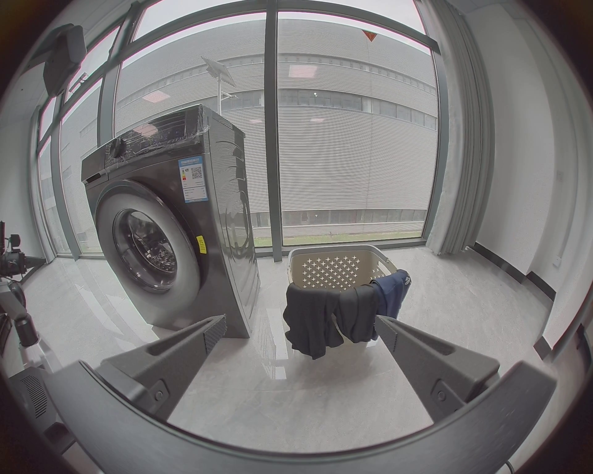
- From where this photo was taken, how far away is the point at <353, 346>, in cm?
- Approximately 57.7 centimeters.
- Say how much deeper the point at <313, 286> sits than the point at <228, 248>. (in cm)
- Roughly 26.5 centimeters farther from the camera.
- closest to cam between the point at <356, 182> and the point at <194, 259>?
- Pretty sure it's the point at <194, 259>.
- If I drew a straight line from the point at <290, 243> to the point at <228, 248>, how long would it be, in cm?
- Straight line: 87.7 centimeters.
